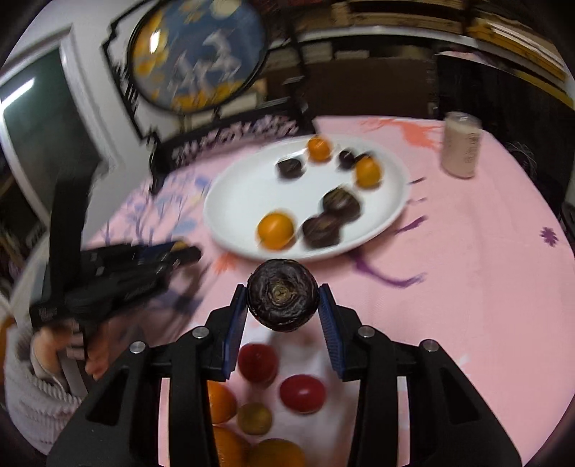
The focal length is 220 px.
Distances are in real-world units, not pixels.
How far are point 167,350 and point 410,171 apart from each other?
0.334 meters

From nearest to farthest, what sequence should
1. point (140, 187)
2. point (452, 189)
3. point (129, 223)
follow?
point (452, 189) → point (129, 223) → point (140, 187)

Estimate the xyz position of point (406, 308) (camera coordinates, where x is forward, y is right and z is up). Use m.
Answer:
(0.152, 0.098, -0.059)

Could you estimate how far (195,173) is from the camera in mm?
427

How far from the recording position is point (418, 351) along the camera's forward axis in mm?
63

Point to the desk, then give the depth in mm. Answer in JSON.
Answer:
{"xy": [467, 269], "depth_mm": 153}

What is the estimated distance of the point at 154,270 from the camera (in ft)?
0.467

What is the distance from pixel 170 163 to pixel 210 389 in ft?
1.625

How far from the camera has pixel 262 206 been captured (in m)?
0.281

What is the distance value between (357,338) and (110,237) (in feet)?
1.618

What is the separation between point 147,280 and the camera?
129mm

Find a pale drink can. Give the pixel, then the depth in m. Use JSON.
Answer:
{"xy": [462, 148], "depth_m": 0.213}

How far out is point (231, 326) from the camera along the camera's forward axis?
83mm

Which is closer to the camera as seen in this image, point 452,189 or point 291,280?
point 291,280

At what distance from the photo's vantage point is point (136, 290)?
12.2 cm

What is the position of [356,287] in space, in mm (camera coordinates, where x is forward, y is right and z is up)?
(178, 61, -45)

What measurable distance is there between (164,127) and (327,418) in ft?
5.233

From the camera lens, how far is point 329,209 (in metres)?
0.221

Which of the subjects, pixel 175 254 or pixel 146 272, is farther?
pixel 175 254
